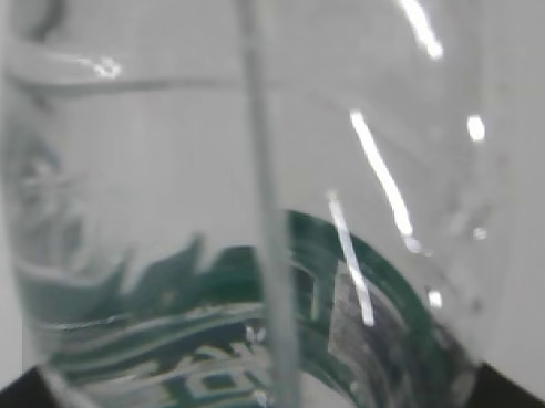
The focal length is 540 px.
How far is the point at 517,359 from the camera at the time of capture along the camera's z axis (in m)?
0.327

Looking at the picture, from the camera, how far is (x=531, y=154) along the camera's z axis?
34.3 cm

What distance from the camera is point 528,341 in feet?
1.076

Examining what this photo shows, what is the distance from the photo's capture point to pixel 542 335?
327 mm

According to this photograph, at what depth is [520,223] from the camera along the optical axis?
0.339 metres

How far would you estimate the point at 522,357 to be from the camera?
12.88 inches
